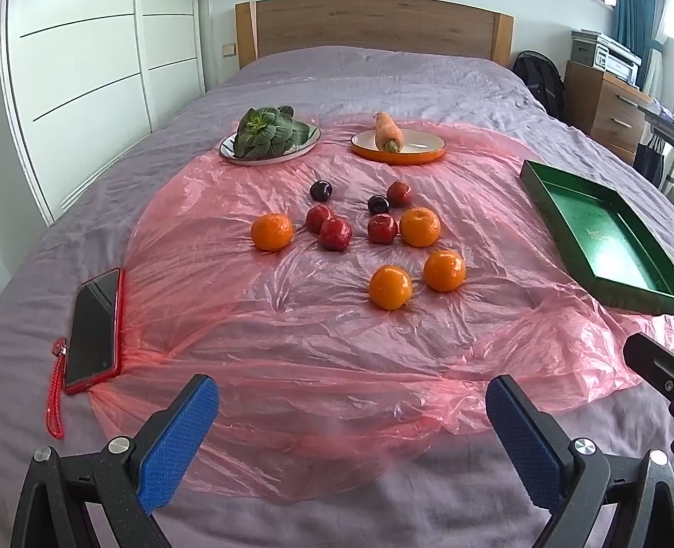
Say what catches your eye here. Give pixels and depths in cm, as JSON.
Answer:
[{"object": "red-cased phone", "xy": [93, 330], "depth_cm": 25.9}, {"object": "empty green tray", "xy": [601, 242], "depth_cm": 33.8}, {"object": "pink plastic sheet", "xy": [327, 350], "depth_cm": 23.2}, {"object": "carrot", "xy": [398, 143], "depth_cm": 49.1}, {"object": "wooden headboard", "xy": [373, 27], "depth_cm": 133.8}]

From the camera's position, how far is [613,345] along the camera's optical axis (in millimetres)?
200

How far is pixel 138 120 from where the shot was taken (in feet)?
3.48

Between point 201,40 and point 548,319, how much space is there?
2.16 metres

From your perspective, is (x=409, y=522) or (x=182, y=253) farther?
(x=182, y=253)

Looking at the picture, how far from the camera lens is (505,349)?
223mm

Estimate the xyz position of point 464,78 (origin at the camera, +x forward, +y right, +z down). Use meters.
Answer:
(1.125, 0.550, -0.868)

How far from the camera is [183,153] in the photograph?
0.55m

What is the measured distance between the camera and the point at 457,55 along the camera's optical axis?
4.528 ft

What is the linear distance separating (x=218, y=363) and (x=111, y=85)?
126.9 centimetres

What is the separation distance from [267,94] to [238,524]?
1.09 m

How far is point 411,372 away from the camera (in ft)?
0.71

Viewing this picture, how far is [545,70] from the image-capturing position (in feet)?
4.18

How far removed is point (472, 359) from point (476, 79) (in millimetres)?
1415

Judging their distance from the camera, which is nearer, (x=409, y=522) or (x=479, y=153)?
(x=409, y=522)

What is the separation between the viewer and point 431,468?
0.17 meters

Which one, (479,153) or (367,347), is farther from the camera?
(479,153)

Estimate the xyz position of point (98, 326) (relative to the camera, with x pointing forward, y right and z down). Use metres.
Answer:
(0.262, -0.252, 0.052)
